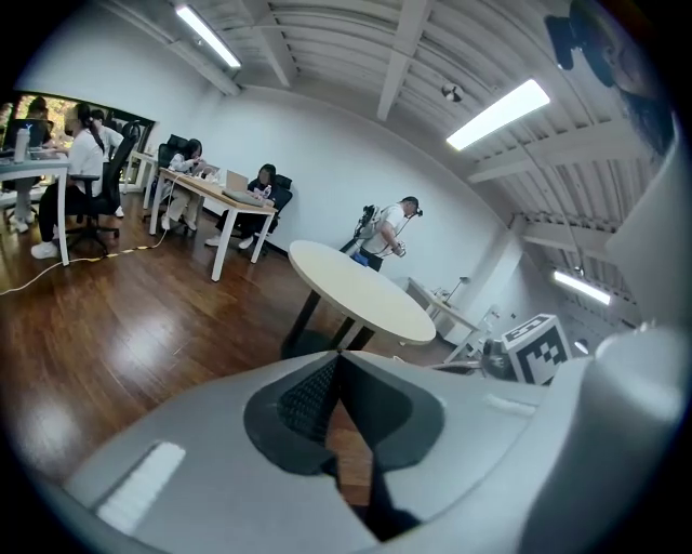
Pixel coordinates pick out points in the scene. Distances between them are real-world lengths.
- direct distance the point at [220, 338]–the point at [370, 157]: 2.7 m
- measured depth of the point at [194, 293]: 1.0 m
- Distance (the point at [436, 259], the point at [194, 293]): 3.1 m
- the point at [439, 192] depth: 2.1 m
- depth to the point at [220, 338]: 0.9 m
